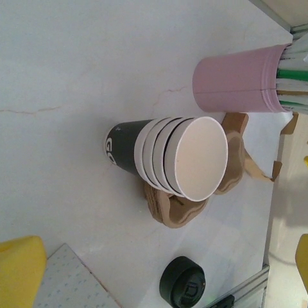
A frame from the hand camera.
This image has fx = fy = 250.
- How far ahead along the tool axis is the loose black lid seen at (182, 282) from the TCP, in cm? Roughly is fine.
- 24cm.
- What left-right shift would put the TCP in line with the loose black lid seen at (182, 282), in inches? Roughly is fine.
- Right 1in.
